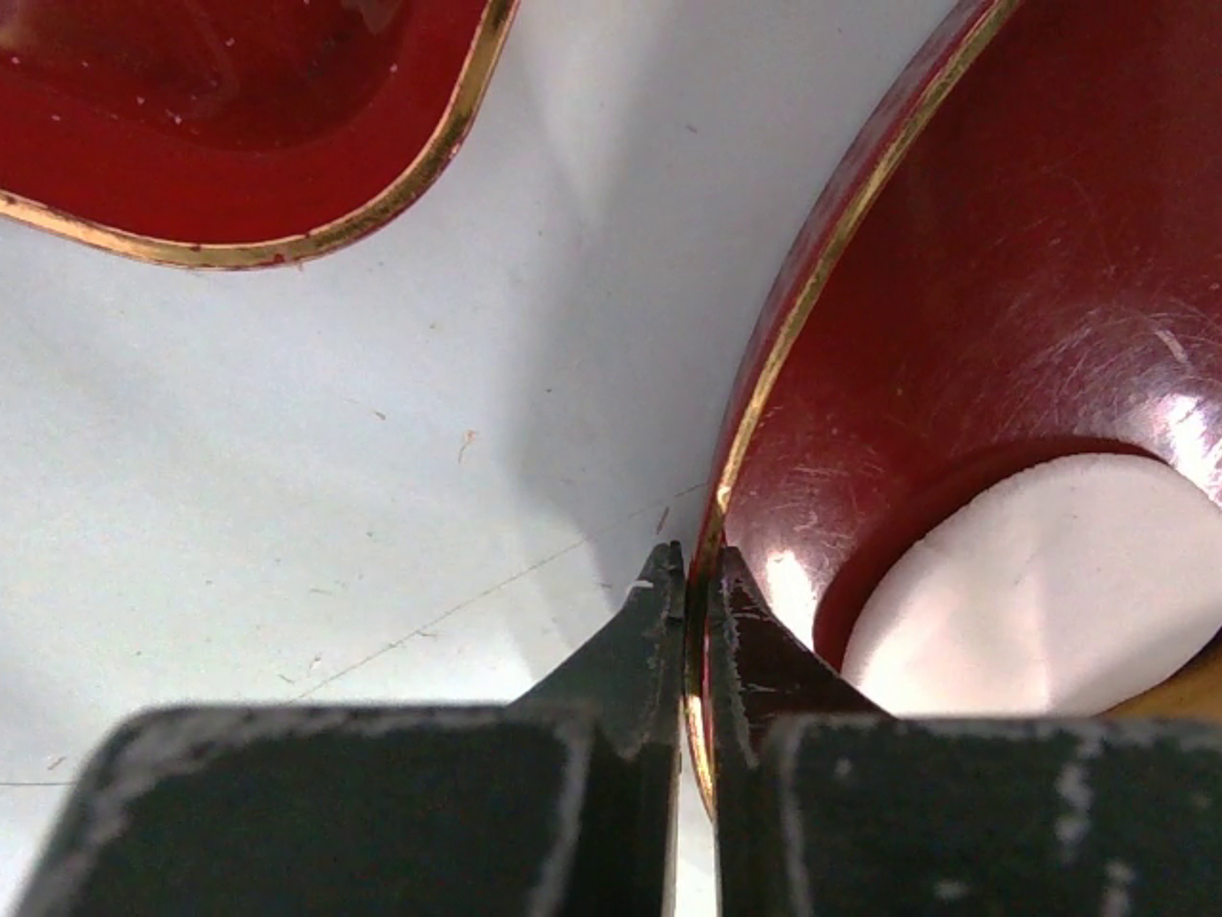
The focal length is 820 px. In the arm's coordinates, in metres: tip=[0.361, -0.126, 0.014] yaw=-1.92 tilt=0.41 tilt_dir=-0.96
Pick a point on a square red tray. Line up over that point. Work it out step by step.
Square red tray: pixel (182, 115)
Going straight down, the gripper lands at: (698, 555)
Gap right in the picture ≈ -0.062 m
Gap up in the picture ≈ 0.079 m
Picture right, in the arm's axes = (cos(yaw), sin(yaw)) = (cos(-1.92), sin(-1.92)) = (-0.342, -0.940)
Picture up, in the arm's axes = (-sin(yaw), cos(yaw)) = (0.940, -0.342)
Move = gap right × picture right + gap up × picture up = -0.062 × (-0.342, -0.940) + 0.079 × (0.940, -0.342) = (0.095, 0.031) m
Target = tip + move = (0.361, -0.126) + (0.095, 0.031) = (0.456, -0.095) m
Distance to move = √(0.095² + 0.031²) = 0.100 m
Lined up before moving (within 0.02 m)? 0.100 ≥ 0.02, so no
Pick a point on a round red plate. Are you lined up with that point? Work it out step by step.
Round red plate: pixel (1117, 249)
Going straight down, the gripper lands at: (698, 555)
Gap right in the picture ≈ 0.072 m
Gap up in the picture ≈ 0.053 m
Picture right, in the arm's axes = (cos(yaw), sin(yaw)) = (cos(-1.92), sin(-1.92)) = (-0.342, -0.940)
Picture up, in the arm's axes = (-sin(yaw), cos(yaw)) = (0.940, -0.342)
Move = gap right × picture right + gap up × picture up = 0.072 × (-0.342, -0.940) + 0.053 × (0.940, -0.342) = (0.025, -0.086) m
Target = tip + move = (0.361, -0.126) + (0.025, -0.086) = (0.386, -0.212) m
Distance to move = √(0.025² + (-0.086)²) = 0.090 m
Lined up (within 0.02 m)? 0.090 ≥ 0.02, so no
